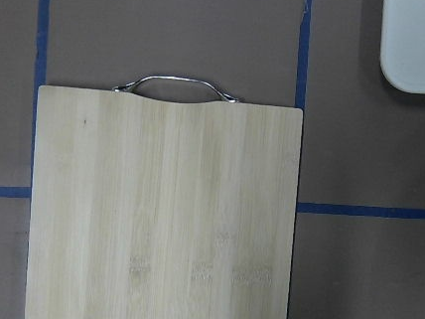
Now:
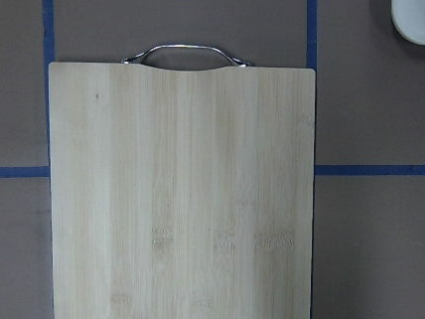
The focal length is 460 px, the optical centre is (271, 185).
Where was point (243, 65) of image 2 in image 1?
[233, 100]
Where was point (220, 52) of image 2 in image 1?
[211, 86]
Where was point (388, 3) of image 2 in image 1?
[377, 51]
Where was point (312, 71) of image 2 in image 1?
[300, 110]
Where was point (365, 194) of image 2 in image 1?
[345, 234]
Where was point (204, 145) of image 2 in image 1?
[188, 176]
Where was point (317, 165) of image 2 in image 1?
[299, 202]
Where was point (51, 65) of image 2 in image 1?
[41, 87]
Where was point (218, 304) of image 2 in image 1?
out of view
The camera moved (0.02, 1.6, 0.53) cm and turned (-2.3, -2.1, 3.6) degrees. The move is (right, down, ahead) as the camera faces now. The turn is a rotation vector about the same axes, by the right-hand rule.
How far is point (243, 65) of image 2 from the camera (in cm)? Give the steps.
In image 1: (233, 100)
Lens distortion: small
Corrected for the turn = (233, 100) rotated by (2.3, 2.1, -3.6) degrees = (244, 83)
Parallax in y = 83 − 65 = 18 px
Pixels from centre = 83 − 185 = -102 px
Depth = (focal length × move down − pixels from centre × move ahead) ÷ parallax = (460 × 1.6 − (-102) × 0.53) ÷ 18 = (736 − (-54.06)) ÷ 18 = 790.06 ÷ 18 = 43.9 cm
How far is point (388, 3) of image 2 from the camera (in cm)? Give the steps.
In image 1: (377, 51)
Lens distortion: small
Corrected for the turn = (377, 51) rotated by (2.3, 2.1, -3.6) degrees = (387, 22)
Parallax in y = 22 − 3 = 19 px
Pixels from centre = 22 − 185 = -163 px
Depth = (focal length × move down − pixels from centre × move ahead) ÷ parallax = (460 × 1.6 − (-163) × 0.53) ÷ 19 = (736 − (-86.39)) ÷ 19 = 822.39 ÷ 19 = 43.3 cm
